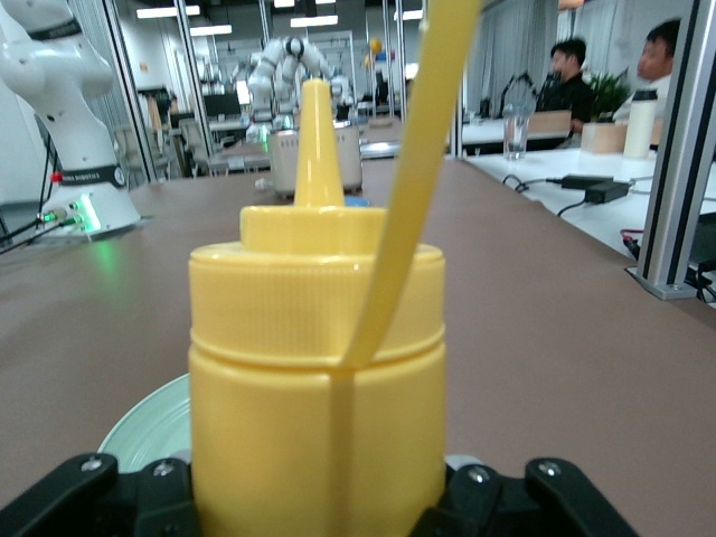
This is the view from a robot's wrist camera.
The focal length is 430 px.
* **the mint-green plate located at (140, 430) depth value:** 34.9 centimeters
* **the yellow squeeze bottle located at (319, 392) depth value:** 8.1 centimeters
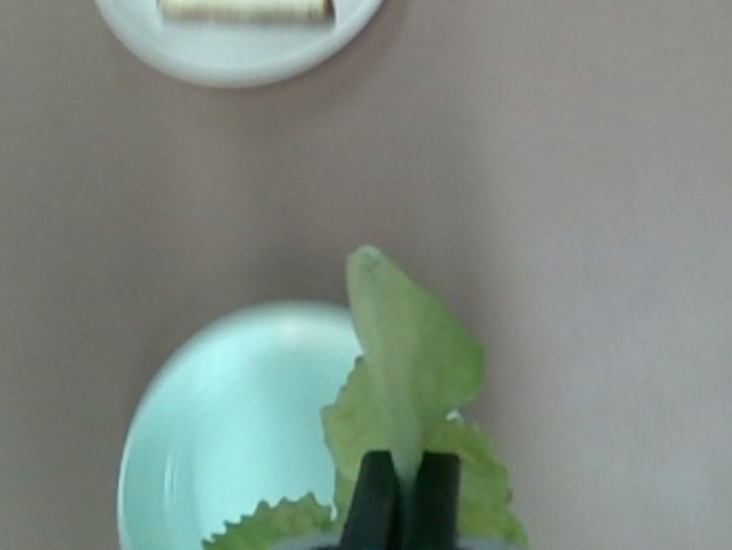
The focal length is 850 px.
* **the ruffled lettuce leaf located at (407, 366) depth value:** 15.9 centimeters
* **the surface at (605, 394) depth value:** 46.8 centimeters
